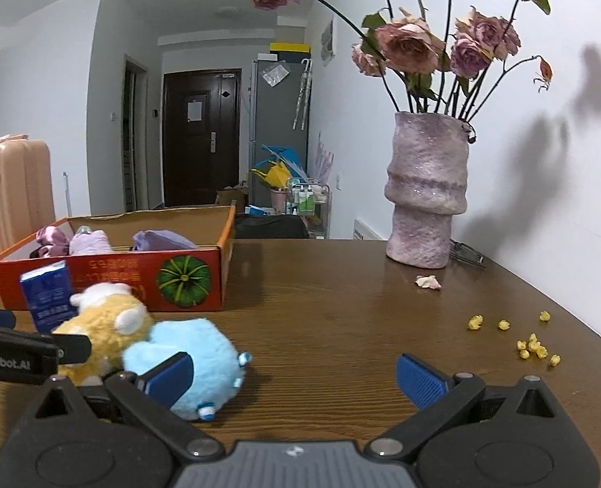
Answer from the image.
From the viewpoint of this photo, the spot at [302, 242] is 0.6 m away.
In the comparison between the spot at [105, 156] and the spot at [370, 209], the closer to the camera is the spot at [370, 209].
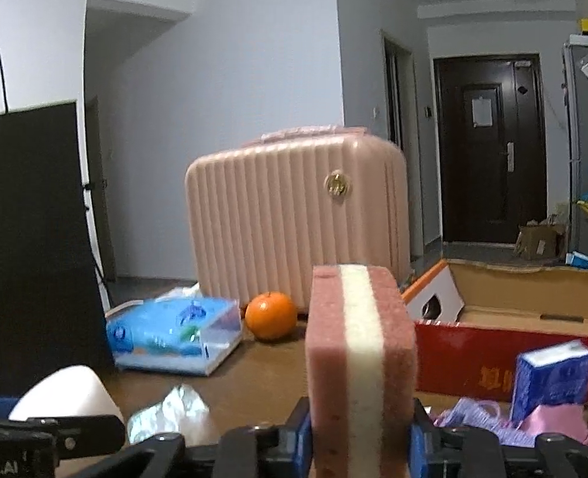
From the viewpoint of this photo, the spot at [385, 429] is 0.1 m away.
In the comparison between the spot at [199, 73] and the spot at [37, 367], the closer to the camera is the spot at [37, 367].
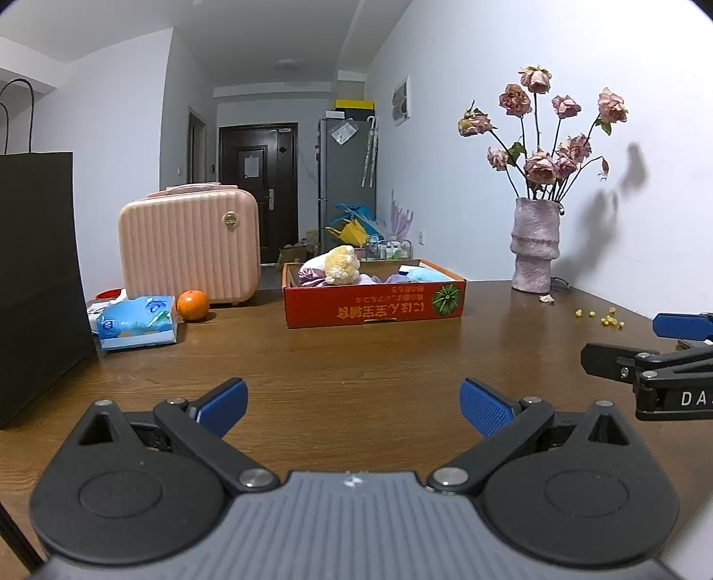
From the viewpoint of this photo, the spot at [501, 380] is 0.4 m away.
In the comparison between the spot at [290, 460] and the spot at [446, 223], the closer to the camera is the spot at [290, 460].
